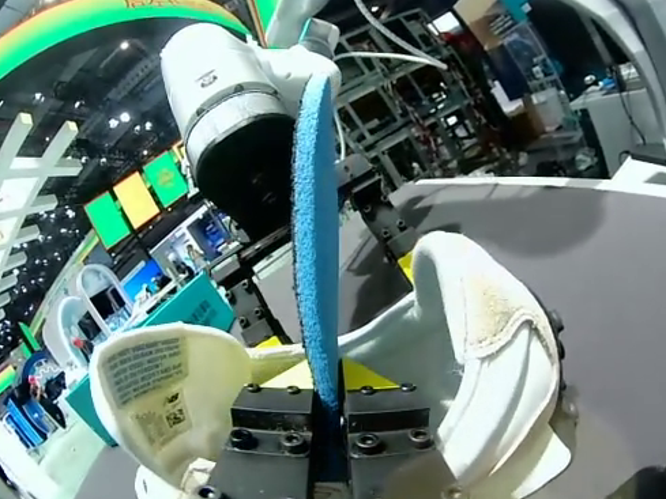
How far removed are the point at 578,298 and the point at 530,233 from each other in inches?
4.91

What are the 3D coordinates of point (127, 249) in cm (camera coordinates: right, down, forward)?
(-490.7, -2.4, 561.3)

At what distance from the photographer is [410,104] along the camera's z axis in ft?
7.260

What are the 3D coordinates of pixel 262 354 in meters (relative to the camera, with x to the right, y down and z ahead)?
(-0.032, 0.047, 0.122)

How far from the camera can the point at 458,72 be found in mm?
2060

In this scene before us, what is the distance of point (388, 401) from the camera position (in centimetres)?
7.5

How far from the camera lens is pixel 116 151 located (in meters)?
5.209

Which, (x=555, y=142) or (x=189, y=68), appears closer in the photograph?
(x=189, y=68)

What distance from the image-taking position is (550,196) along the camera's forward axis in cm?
28.4

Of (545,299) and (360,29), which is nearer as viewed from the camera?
(545,299)

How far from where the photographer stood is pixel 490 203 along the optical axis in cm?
38.4

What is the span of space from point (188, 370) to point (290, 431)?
0.049 meters

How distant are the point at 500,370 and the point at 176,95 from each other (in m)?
0.283

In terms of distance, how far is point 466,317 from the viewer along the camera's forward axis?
8.0 cm

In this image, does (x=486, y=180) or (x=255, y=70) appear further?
(x=486, y=180)

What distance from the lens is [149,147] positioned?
5.608m

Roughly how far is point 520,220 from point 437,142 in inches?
91.92
